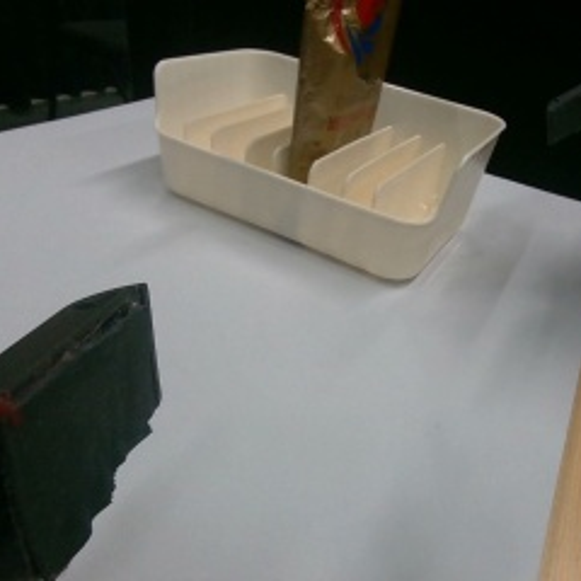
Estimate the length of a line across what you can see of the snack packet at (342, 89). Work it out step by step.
Physical size ≈ 5.4 cm
Endpoints: (299, 85), (378, 93)
Apparent size = sqrt((378 - 299)^2 + (93 - 85)^2) = 79 px
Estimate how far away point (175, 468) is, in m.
0.211
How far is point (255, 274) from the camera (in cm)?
33.2
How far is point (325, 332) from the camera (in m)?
0.295
